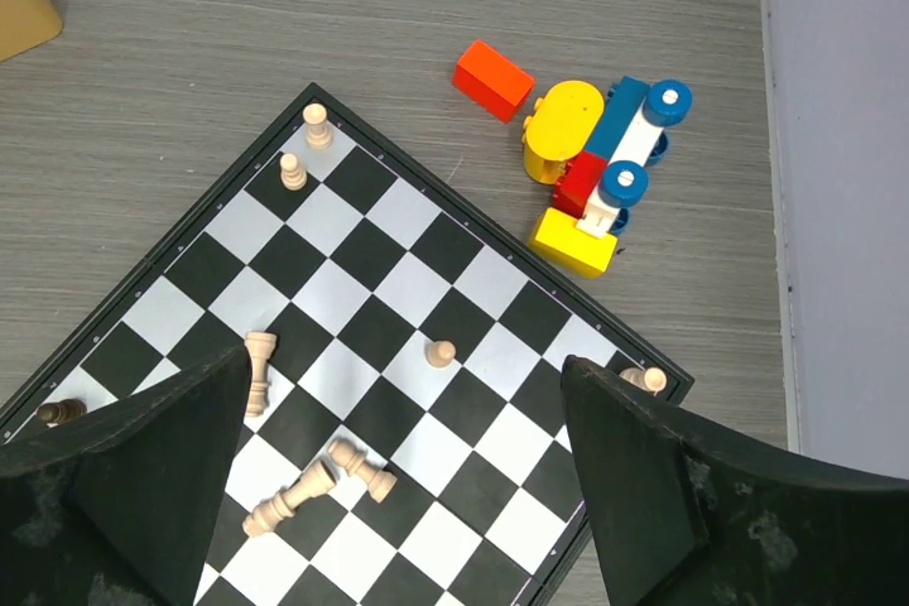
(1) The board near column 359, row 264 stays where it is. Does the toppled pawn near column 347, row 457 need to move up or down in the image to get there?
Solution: up
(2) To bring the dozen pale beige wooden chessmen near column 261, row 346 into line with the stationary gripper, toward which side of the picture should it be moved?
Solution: right
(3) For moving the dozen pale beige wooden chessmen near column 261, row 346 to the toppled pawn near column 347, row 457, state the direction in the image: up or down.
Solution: down
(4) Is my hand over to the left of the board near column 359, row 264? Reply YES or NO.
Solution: NO
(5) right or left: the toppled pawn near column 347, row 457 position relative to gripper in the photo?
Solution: left
